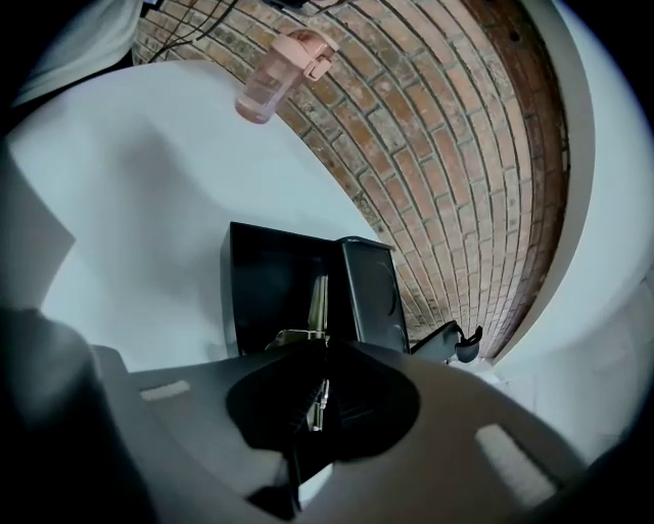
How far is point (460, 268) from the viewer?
565 mm

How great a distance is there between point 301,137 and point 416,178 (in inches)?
14.23

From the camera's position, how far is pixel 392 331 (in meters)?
0.216

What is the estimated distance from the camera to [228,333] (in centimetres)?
13.3

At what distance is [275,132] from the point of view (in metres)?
0.249

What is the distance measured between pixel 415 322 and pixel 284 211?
4.173 feet

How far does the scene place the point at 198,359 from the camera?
4.11 inches

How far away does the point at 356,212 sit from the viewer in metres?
0.404

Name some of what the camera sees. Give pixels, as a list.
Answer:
- container [268, 298]
- bottle [277, 81]

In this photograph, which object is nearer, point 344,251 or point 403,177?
point 344,251

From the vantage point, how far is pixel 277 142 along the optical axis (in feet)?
0.812

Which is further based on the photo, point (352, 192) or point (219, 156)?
point (352, 192)

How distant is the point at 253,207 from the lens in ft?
0.619

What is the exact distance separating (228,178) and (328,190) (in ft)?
0.716

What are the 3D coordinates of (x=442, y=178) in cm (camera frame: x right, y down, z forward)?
(34.3, -24.5, 35.6)

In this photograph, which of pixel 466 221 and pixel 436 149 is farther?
pixel 466 221

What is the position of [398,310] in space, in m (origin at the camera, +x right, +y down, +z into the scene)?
(0.125, 0.083, 0.246)

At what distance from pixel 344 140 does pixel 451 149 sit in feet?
0.968
